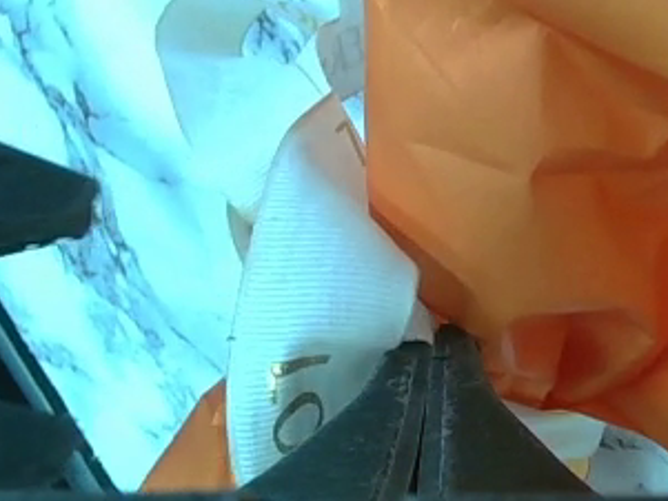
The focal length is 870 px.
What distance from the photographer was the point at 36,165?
0.14 metres

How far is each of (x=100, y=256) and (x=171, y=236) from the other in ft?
0.13

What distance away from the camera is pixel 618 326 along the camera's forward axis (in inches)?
5.49

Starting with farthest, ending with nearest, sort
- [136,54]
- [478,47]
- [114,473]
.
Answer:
[114,473] > [136,54] > [478,47]

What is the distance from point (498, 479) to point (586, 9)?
0.185 feet

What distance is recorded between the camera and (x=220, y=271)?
0.30 metres

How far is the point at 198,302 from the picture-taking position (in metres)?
0.31

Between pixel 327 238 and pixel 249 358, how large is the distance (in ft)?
0.07

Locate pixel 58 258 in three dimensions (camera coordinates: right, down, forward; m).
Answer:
(-0.104, 0.003, 0.353)

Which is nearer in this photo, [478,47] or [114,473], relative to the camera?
[478,47]

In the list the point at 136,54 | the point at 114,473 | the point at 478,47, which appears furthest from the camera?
the point at 114,473

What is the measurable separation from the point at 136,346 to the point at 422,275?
0.711 feet

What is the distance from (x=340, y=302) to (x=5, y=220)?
5.0 centimetres

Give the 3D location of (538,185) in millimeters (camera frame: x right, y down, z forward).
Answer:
(29, -9, 120)

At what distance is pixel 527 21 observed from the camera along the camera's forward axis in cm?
10.8

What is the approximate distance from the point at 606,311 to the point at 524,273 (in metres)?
0.02

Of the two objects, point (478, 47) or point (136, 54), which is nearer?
point (478, 47)

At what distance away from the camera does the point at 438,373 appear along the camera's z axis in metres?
0.12

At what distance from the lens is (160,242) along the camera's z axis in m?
0.32

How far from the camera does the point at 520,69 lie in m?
0.11

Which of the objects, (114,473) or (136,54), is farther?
(114,473)

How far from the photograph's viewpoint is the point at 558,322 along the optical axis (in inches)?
5.58

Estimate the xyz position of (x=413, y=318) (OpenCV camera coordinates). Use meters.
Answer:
(0.013, 0.010, 0.136)
